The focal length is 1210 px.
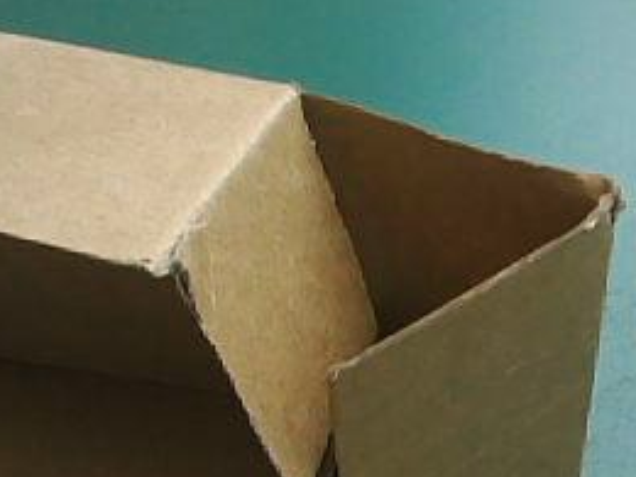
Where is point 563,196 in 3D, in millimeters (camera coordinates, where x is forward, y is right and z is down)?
(370, 76, -13)

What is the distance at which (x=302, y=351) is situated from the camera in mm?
391

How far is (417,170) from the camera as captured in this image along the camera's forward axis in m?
0.40

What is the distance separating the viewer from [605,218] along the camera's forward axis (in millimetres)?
351

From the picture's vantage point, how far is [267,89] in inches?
15.05

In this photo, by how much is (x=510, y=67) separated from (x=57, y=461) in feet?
1.02

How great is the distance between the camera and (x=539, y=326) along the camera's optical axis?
36.7cm

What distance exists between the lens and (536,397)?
39.2cm

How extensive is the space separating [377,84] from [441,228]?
244mm

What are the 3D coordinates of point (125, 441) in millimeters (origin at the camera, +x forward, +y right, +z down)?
(503, -77, 83)

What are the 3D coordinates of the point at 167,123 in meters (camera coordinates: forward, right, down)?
(0.368, -0.043, -0.033)

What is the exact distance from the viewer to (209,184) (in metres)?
0.34

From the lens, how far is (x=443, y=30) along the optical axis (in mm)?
670

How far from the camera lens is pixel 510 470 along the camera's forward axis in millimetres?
412

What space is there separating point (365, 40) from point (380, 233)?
0.26 meters

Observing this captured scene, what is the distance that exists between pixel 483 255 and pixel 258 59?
0.29 m

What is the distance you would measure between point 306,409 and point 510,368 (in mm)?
68

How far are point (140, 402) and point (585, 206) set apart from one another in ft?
0.75
